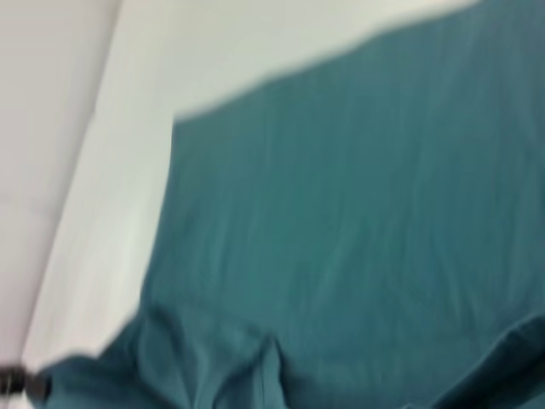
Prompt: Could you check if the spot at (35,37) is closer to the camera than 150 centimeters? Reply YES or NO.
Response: YES

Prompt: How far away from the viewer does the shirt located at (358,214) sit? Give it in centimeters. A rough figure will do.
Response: 41 centimeters or so.

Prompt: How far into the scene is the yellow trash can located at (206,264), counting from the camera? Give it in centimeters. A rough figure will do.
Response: No yellow trash can in view, so I can't say.

